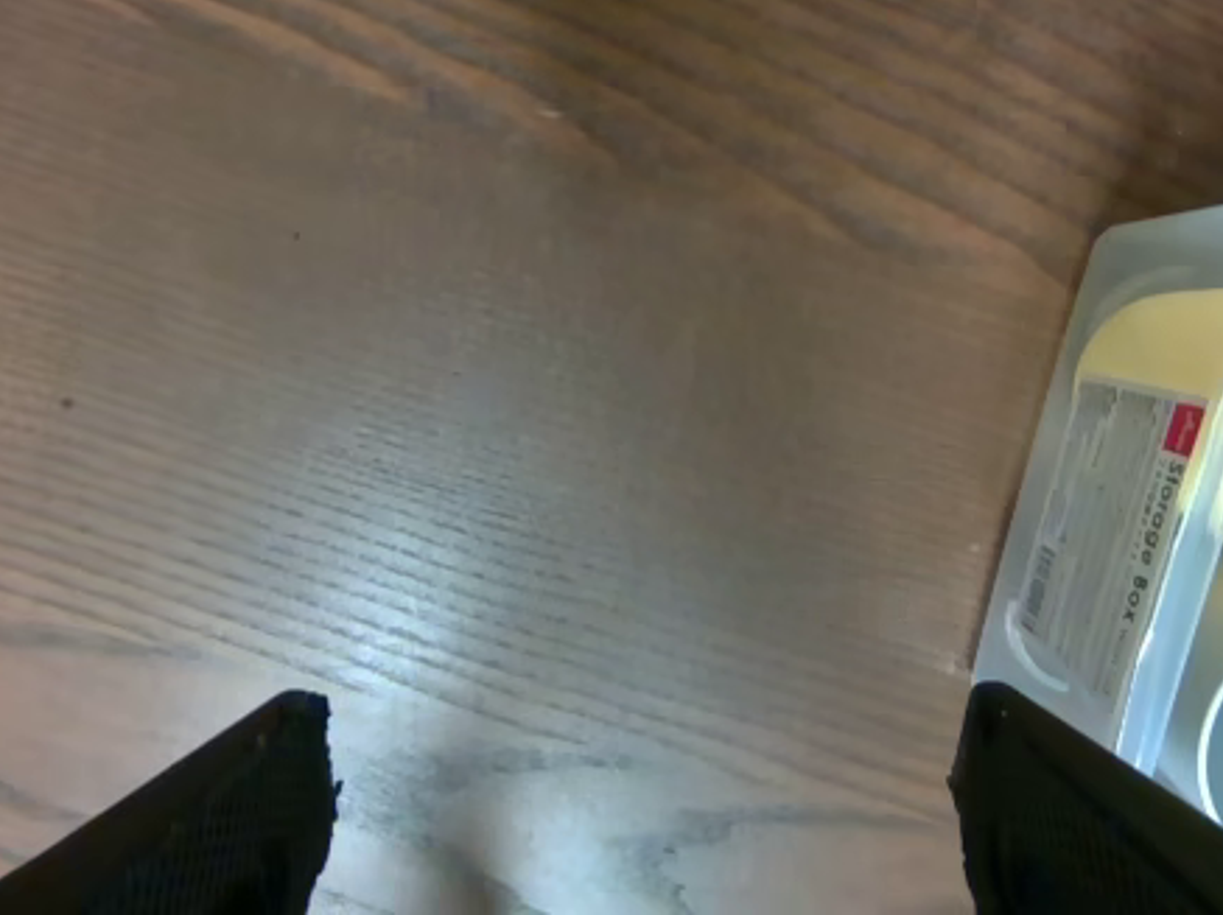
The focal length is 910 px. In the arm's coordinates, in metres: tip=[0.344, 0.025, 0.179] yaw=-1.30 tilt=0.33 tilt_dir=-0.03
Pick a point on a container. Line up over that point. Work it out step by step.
Container: pixel (1143, 449)
Spot straight below the gripper: (561, 434)
Gap right in the picture ~ 0.146 m
Gap up in the picture ~ 0.006 m
Picture right, in the arm's axes = (cos(yaw), sin(yaw)) = (cos(-1.30), sin(-1.30)) = (0.267, -0.964)
Picture up, in the arm's axes = (-sin(yaw), cos(yaw)) = (0.964, 0.267)
Move = gap right * picture right + gap up * picture up = 0.146 * (0.267, -0.964) + 0.006 * (0.964, 0.267) = (0.045, -0.139) m
Target = tip + move = (0.344, 0.025) + (0.045, -0.139) = (0.389, -0.114) m
Length of the move = sqrt(0.045**2 + (-0.139)**2) = 0.146 m
Lined up before the move (within 0.02 m)? 0.146 >= 0.02, so no
